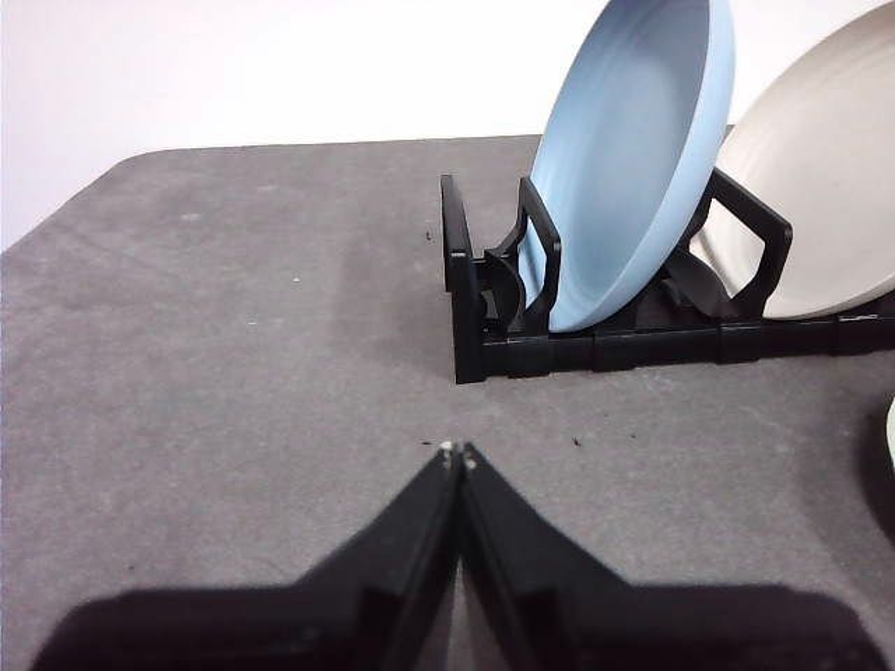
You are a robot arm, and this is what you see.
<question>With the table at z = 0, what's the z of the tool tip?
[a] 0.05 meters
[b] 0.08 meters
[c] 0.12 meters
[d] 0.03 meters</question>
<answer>c</answer>
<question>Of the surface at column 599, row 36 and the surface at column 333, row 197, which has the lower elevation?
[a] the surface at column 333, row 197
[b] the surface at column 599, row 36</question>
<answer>a</answer>
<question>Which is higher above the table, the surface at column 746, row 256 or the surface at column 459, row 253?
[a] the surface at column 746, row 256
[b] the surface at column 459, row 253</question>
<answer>b</answer>
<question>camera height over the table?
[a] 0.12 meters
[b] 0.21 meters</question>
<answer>b</answer>
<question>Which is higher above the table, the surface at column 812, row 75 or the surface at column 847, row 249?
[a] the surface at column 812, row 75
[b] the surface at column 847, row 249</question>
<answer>a</answer>
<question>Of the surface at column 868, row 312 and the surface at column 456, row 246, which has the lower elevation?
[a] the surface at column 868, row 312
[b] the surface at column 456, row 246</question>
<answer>a</answer>
